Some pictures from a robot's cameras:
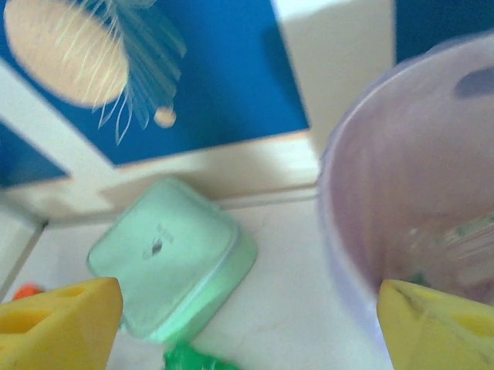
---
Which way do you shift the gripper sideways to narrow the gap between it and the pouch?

Left

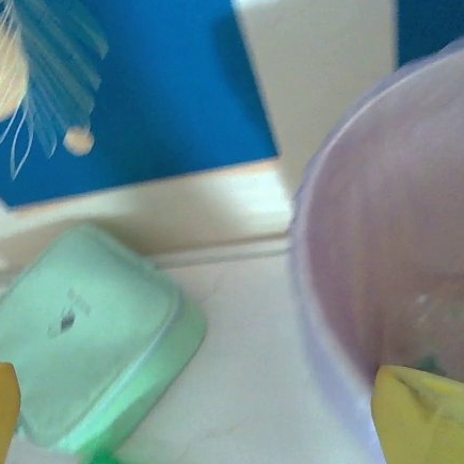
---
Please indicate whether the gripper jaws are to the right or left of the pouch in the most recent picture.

Right

